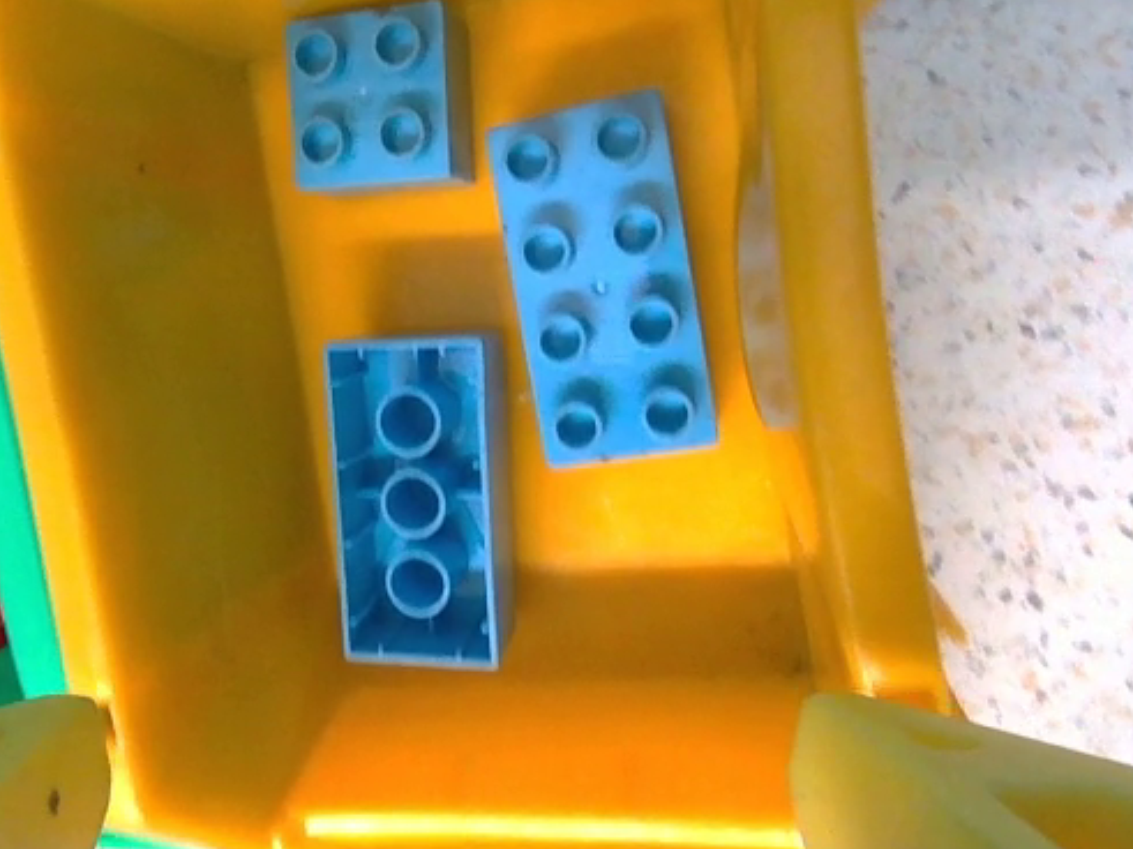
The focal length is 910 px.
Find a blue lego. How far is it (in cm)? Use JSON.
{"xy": [584, 174], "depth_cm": 16.0}
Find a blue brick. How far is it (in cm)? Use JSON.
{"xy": [416, 407], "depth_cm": 17.5}
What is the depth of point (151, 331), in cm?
15.3
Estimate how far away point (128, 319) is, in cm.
14.8
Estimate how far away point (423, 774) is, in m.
0.172
